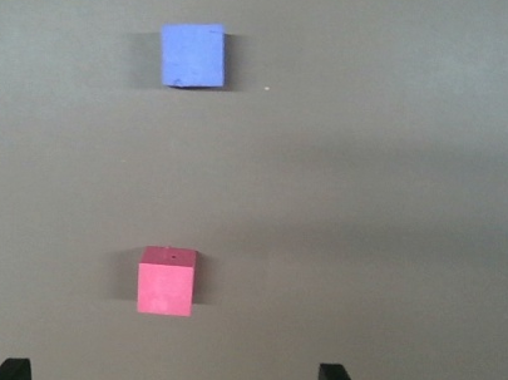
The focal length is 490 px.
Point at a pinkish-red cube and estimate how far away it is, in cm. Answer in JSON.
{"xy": [166, 284], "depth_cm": 53.8}
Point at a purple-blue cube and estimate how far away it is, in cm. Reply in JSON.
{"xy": [192, 55], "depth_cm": 48.4}
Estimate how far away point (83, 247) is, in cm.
59.1
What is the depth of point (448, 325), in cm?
60.5
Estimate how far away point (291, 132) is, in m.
0.556
